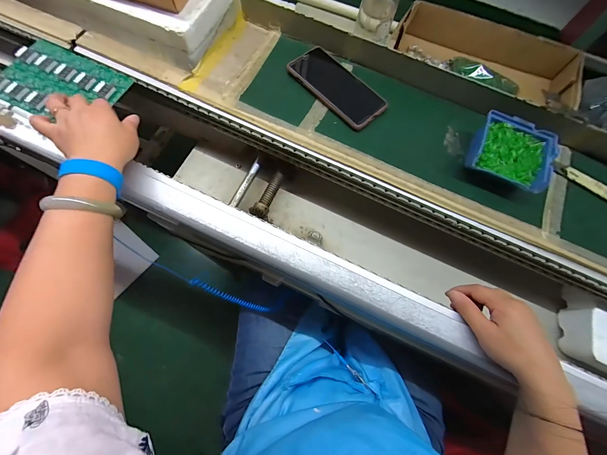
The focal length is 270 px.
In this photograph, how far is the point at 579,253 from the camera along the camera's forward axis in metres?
0.38

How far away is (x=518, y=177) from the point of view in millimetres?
381

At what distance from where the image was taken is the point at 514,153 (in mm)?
391

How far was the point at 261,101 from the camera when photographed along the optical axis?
43.8 centimetres

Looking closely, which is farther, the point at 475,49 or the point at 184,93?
the point at 475,49

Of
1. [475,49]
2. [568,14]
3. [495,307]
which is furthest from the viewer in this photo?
[568,14]

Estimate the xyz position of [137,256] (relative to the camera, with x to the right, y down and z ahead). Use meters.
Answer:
(-0.690, 0.119, 1.117)

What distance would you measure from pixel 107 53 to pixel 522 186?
0.68 m

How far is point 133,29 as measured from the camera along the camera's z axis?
0.45 metres

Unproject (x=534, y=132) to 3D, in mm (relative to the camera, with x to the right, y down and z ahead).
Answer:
(338, -140, 394)

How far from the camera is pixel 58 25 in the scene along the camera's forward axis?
0.46m

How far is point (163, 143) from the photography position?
1.19 m

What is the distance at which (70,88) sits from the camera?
1.424 ft

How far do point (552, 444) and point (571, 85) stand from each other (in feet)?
2.10

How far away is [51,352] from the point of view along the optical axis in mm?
217

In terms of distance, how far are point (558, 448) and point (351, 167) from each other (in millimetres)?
399

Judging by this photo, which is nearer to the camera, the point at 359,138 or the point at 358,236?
the point at 359,138

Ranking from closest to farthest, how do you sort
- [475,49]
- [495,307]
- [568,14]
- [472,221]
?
[495,307], [472,221], [475,49], [568,14]

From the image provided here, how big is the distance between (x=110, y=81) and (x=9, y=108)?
146 mm

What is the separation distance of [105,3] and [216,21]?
0.17 m

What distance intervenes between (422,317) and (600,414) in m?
0.24

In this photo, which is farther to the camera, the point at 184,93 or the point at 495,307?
the point at 184,93

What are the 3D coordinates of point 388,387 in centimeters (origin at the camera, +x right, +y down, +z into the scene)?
(13.8, 26.1, 43.9)
